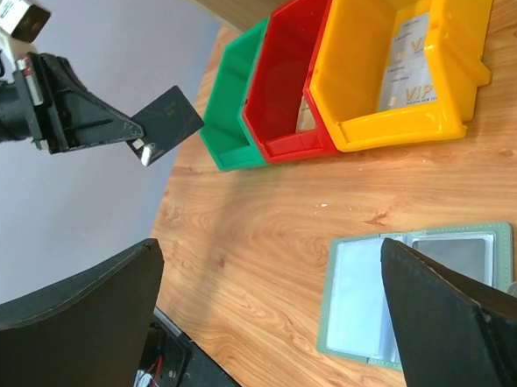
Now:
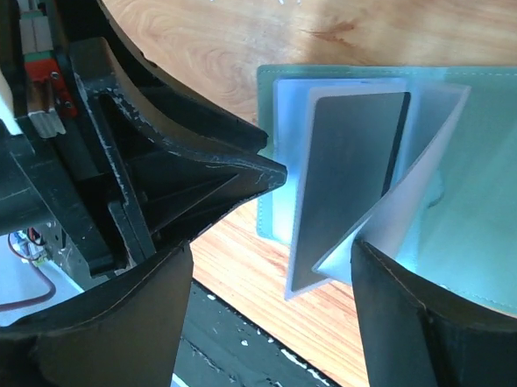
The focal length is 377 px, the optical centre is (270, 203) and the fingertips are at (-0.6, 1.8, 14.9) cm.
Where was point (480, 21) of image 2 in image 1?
[444, 204]
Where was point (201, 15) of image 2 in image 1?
[308, 221]
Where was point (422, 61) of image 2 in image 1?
[419, 227]
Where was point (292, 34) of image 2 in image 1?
[355, 224]
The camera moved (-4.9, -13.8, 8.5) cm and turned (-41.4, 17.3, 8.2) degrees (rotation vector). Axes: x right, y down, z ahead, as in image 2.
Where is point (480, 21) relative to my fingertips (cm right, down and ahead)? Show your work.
In image 1: (444, 204)
Lens distortion: small
Corrected for the turn = (444, 204) rotated by (41.4, -17.3, -8.2) degrees = (324, -137)
Disparity in y = -137 - 21 = -158 px
Pixels from centre = -137 - 203 = -340 px
Depth = (focal length * move down - pixels from centre * move ahead) / disparity = (377 * (-13.8) - (-340) * 8.5) / (-158) = (-5202.6 - (-2890)) / (-158) = -2312.6 / (-158) = 14.6 cm
Right of the camera ~ 8.2 cm
Down from the camera ~ -7.2 cm
Offset = (right, down, depth) - fingertips = (8.2, -7.2, 14.6) - (-0.6, 1.8, 14.9) = (8.8, -9.0, -0.3) cm
Between the fingers? no
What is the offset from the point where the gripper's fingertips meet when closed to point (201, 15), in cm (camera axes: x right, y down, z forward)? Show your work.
In image 1: (308, 221)
Lens distortion: small
Corrected for the turn = (308, 221) rotated by (41.4, -17.3, -8.2) degrees = (160, -101)
Disparity in y = -101 - 15 = -116 px
Pixels from centre = -101 - 203 = -304 px
Depth = (focal length * move down - pixels from centre * move ahead) / disparity = (377 * (-13.8) - (-304) * 8.5) / (-116) = (-5202.6 - (-2584)) / (-116) = -2618.6 / (-116) = 22.6 cm
Right of the camera = (x - centre x) * depth / focal length = (201 - 270) * 22.6 / 377 = -4.1 cm
Down from the camera = (y - centre y) * depth / focal length = (15 - 203) * 22.6 / 377 = -11.3 cm
Offset = (right, down, depth) - fingertips = (-4.1, -11.3, 22.6) - (-0.6, 1.8, 14.9) = (-3.5, -13.1, 7.7) cm
Between the fingers? no
